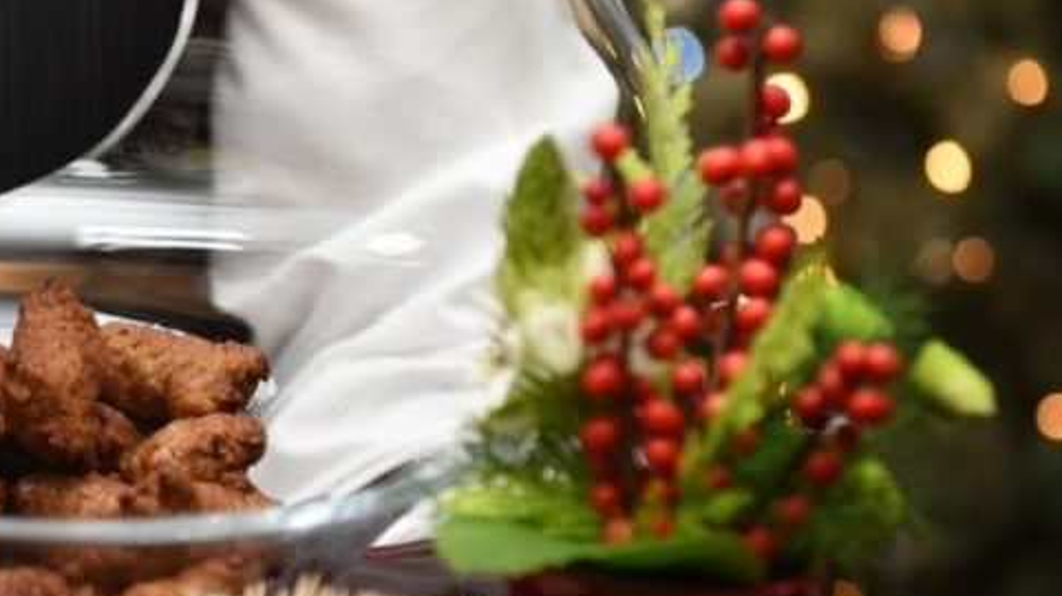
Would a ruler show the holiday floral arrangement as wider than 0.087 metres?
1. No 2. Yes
2
